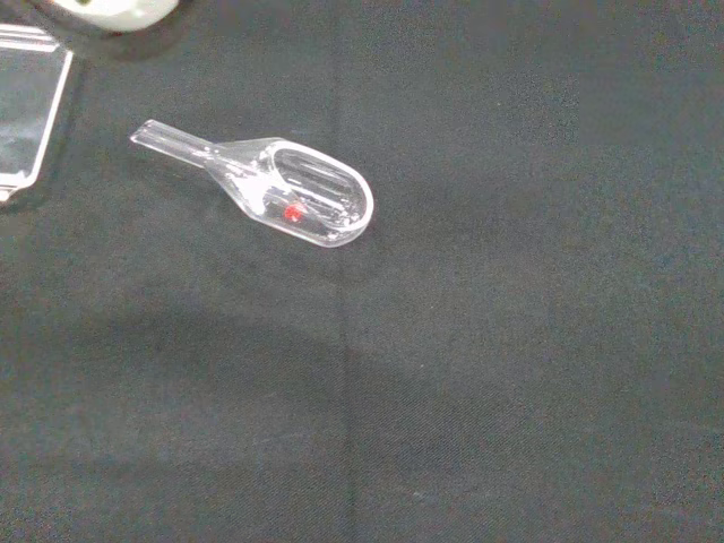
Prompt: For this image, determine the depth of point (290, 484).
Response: 23.0 centimeters

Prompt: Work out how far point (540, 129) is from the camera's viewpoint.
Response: 35.0 centimeters

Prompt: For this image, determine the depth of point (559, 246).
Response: 30.8 centimeters

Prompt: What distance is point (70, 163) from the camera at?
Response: 29.0 centimeters

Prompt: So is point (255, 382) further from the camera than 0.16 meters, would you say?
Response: yes

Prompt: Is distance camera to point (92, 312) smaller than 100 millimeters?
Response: no

